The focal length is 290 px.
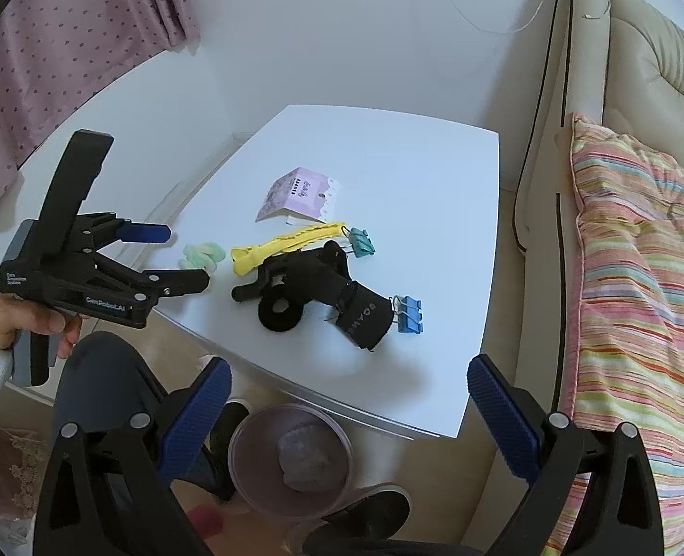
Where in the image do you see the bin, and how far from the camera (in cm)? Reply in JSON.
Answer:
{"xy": [290, 460], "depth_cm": 54.3}

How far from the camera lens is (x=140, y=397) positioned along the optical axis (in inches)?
10.47

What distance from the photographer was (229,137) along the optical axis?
49.92 inches

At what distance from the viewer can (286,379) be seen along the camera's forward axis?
200mm

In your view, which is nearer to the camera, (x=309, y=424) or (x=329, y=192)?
(x=329, y=192)

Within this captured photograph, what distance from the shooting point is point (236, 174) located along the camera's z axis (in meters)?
0.342

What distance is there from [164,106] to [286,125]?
919 millimetres

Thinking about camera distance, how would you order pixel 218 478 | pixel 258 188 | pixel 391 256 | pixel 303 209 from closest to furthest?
pixel 391 256 < pixel 303 209 < pixel 258 188 < pixel 218 478

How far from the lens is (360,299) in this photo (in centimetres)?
18.7

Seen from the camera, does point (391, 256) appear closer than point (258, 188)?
Yes

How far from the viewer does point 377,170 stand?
31.0 cm

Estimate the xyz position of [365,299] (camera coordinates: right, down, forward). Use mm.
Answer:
(15, 14, 187)

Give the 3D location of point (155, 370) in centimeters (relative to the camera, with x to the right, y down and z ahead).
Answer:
(-57.5, 28.2, 73.7)

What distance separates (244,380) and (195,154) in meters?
1.028

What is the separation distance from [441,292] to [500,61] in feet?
2.718

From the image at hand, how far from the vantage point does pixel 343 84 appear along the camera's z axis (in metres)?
0.876

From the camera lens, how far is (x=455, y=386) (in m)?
0.181

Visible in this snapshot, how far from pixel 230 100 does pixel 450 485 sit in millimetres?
1592
